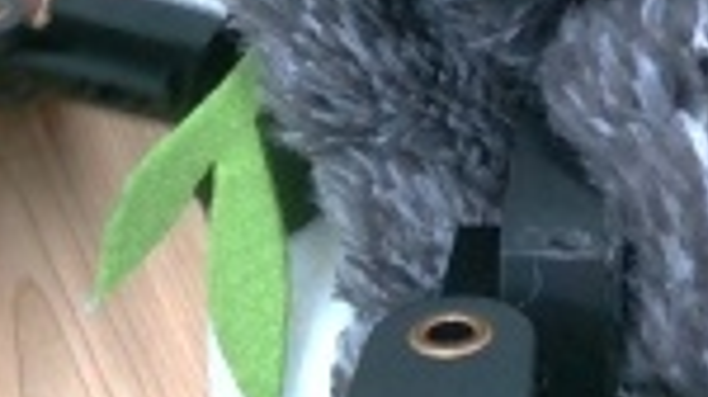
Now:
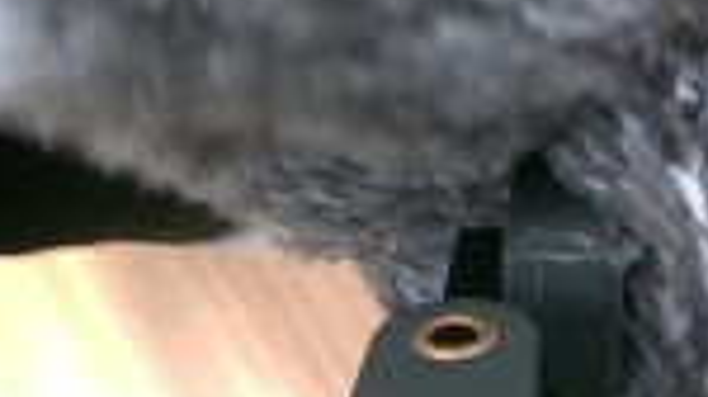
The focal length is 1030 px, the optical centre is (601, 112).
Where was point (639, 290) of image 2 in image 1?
moved
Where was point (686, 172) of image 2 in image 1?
moved
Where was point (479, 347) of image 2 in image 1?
on the gripper
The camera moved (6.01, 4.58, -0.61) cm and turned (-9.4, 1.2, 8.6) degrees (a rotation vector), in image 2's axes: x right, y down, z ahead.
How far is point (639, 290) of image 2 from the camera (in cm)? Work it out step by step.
Match in image 1: it moved, so can't triangulate
Depth: about 7.9 cm
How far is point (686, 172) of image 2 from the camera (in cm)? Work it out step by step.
Match in image 1: it moved, so can't triangulate
Depth: about 8.1 cm
